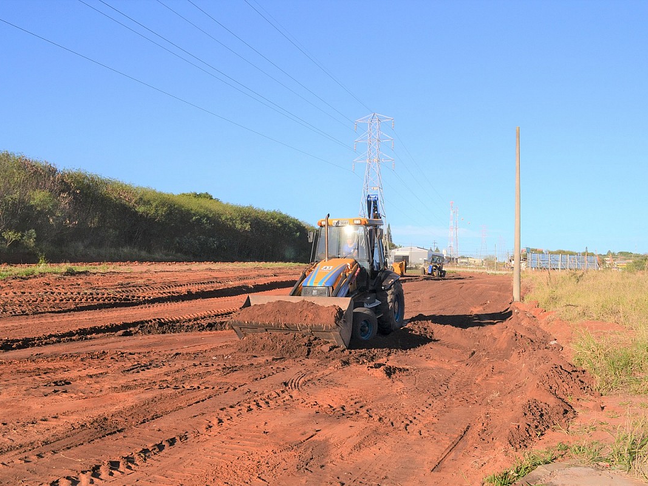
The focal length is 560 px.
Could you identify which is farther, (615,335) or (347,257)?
(347,257)

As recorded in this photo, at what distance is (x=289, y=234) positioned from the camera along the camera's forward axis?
4815 cm

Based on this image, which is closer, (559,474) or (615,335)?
(559,474)

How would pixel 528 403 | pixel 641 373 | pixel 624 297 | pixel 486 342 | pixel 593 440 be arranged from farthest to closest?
pixel 624 297 → pixel 486 342 → pixel 641 373 → pixel 528 403 → pixel 593 440

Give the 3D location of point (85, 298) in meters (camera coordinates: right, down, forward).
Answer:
(-6.20, 1.45, 14.61)

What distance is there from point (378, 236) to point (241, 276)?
12143 mm

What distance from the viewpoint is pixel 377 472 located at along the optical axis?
15.1ft

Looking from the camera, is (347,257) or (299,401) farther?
(347,257)

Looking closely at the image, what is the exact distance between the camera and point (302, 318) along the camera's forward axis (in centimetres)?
950

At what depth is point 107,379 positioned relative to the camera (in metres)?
7.29

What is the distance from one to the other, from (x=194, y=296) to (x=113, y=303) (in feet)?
11.0

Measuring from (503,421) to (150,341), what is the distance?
23.0 ft

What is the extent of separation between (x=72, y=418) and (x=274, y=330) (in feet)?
14.8

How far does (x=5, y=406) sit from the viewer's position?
234 inches

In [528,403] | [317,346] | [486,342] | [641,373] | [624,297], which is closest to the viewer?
[528,403]

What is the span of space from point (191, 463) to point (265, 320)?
518cm

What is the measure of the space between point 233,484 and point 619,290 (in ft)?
49.8

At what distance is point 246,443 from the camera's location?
5.14 metres

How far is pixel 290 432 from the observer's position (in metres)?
5.51

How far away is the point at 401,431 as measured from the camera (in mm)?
5700

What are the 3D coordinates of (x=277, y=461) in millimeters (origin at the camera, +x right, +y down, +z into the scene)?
(-389, 1840, 4734)

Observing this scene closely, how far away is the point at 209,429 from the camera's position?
5478 millimetres

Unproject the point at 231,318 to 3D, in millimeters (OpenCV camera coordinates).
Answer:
(-1656, 1347, 10075)
